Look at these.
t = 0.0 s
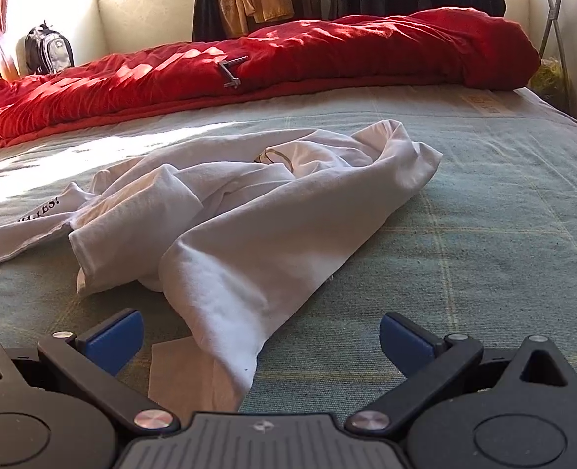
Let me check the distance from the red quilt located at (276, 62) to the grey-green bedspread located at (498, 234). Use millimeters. roughly 633 millimeters
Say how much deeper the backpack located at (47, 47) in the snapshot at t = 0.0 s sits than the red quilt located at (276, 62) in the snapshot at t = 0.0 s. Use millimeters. roughly 678 millimeters
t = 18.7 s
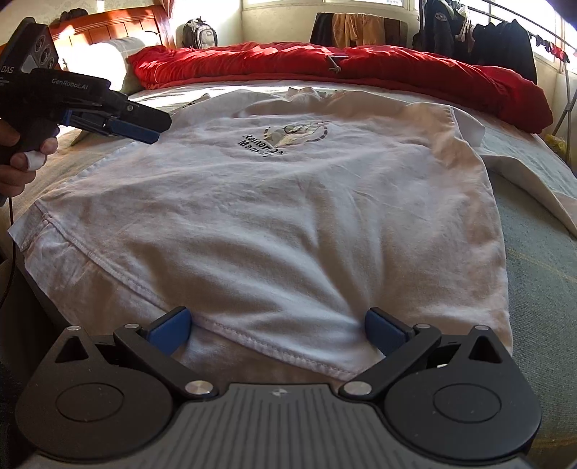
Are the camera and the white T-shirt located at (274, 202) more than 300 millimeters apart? no
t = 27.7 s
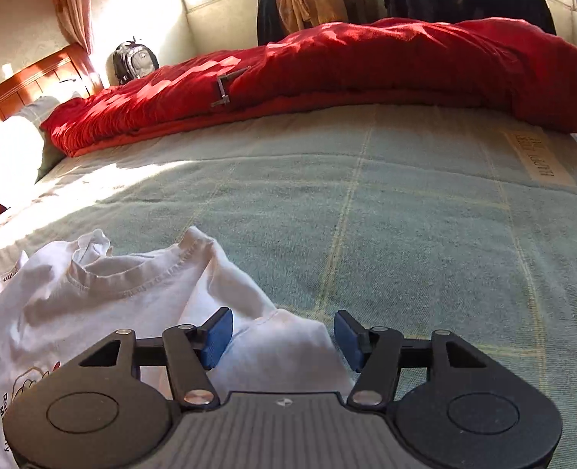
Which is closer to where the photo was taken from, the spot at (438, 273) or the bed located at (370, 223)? the spot at (438, 273)
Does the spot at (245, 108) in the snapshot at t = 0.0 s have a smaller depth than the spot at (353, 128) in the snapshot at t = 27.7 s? no
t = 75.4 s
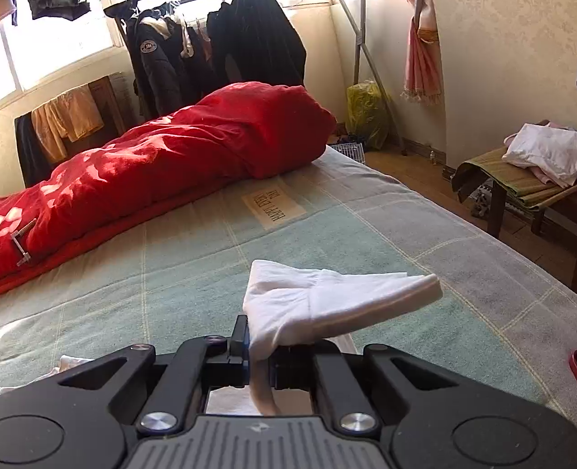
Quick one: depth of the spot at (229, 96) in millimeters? roughly 796 millimeters
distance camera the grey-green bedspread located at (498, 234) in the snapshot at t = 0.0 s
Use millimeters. roughly 310 millimeters
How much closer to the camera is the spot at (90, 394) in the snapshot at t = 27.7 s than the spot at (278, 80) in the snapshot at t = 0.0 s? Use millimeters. 735 millimeters
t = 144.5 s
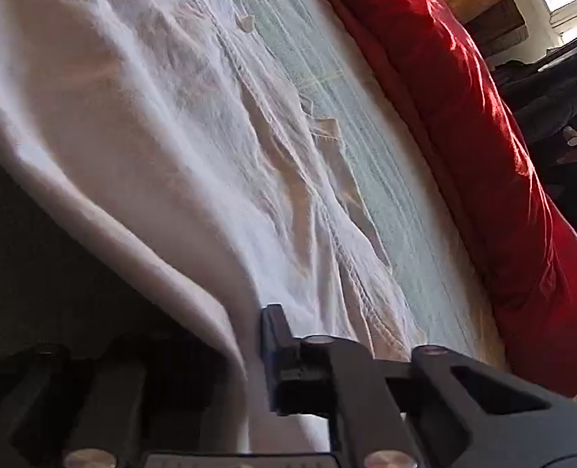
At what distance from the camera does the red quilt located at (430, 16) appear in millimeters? roughly 639 millimeters
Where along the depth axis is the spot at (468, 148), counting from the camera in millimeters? roughly 669 millimeters
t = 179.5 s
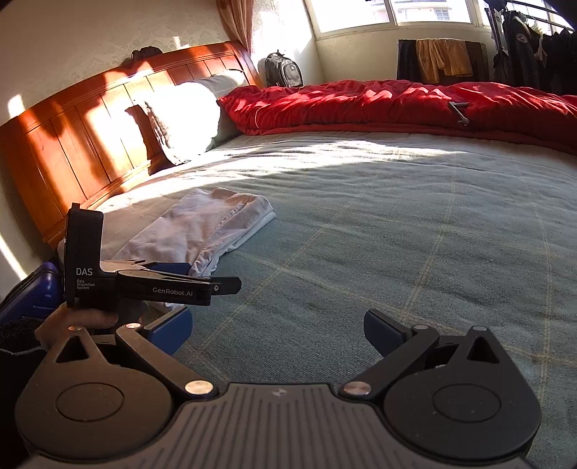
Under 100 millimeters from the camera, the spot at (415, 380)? yes
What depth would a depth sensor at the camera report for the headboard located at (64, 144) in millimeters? roughly 744 millimeters
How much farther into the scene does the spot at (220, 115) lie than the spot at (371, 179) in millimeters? roughly 654 millimeters
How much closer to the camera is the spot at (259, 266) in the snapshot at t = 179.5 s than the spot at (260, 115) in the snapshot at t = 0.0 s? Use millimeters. 329 millimeters
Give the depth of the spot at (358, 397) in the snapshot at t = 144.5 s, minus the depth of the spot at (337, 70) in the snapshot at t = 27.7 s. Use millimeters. -337 millimeters
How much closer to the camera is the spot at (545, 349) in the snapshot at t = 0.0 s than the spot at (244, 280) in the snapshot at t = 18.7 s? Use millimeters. 80 millimeters
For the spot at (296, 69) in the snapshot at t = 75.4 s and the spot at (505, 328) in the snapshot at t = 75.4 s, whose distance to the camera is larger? the spot at (296, 69) in the snapshot at t = 75.4 s
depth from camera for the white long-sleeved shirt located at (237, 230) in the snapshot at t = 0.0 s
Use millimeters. roughly 243 millimeters
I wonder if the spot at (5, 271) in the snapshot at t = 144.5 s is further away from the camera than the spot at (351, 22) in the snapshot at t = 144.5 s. no
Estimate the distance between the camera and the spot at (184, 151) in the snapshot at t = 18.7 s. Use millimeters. roughly 296 millimeters
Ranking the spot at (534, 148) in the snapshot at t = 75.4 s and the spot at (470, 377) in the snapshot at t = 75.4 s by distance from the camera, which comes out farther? the spot at (534, 148) in the snapshot at t = 75.4 s
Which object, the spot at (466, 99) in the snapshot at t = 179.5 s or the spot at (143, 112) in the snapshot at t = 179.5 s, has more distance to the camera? the spot at (143, 112) in the snapshot at t = 179.5 s
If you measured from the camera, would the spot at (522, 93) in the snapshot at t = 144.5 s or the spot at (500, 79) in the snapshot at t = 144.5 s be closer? the spot at (522, 93) in the snapshot at t = 144.5 s
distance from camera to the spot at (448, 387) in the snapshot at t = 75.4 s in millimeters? roughly 66 millimeters
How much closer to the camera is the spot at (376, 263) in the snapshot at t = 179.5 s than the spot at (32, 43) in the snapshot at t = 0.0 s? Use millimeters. 1090 millimeters
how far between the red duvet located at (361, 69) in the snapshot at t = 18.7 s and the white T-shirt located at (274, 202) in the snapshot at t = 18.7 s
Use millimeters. roughly 741 millimeters
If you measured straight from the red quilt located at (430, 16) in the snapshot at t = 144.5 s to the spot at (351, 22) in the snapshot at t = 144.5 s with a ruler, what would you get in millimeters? roughly 115 millimeters
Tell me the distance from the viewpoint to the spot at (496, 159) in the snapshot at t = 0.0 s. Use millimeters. roughly 445 millimeters
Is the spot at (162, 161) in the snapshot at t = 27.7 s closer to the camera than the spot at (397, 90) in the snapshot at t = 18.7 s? yes
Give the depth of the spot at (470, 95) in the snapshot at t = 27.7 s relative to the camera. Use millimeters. roughly 357 millimeters
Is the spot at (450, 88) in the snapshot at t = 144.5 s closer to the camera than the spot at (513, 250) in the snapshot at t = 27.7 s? no
